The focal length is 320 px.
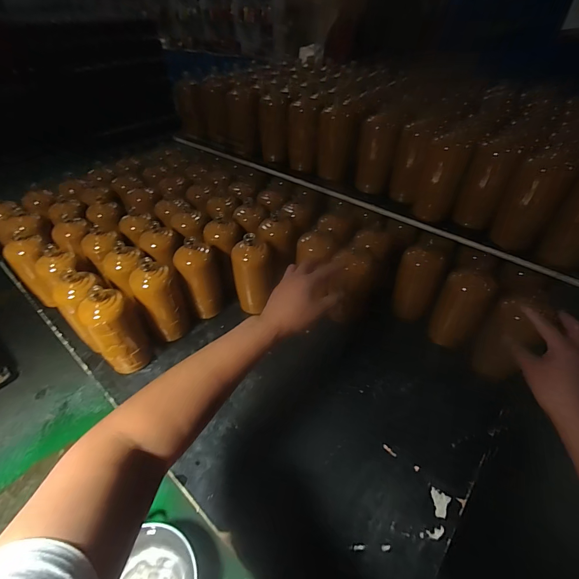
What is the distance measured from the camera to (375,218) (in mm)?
820

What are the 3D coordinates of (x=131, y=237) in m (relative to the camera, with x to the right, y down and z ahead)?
(-0.373, -0.122, 0.761)

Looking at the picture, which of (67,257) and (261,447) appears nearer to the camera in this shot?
(261,447)

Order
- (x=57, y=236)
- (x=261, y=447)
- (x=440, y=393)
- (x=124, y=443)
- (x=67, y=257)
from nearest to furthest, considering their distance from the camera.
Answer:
(x=124, y=443) < (x=261, y=447) < (x=440, y=393) < (x=67, y=257) < (x=57, y=236)

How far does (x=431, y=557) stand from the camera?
428 millimetres

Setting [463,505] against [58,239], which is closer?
[463,505]

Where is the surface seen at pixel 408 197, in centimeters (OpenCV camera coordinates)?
(28.2, -21.8, 76.4)

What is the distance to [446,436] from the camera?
0.544 meters

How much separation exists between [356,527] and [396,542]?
0.054 m

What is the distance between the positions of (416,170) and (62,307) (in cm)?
78.5

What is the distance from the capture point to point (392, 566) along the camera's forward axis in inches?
16.54

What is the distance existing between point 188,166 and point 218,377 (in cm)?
83.0

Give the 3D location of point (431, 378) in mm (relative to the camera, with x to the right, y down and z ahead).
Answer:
(270, 168, 612)

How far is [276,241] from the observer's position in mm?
732

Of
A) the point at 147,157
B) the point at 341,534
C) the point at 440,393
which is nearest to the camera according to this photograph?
the point at 341,534

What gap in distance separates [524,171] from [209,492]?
0.746 m

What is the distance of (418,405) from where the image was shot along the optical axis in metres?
0.581

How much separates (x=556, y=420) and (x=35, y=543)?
47.6 cm

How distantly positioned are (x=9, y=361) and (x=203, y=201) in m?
1.599

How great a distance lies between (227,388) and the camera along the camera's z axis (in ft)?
1.228

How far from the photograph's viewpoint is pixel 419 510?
46.9 centimetres

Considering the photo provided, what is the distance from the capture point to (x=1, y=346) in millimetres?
1714

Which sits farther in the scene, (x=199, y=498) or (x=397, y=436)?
(x=397, y=436)
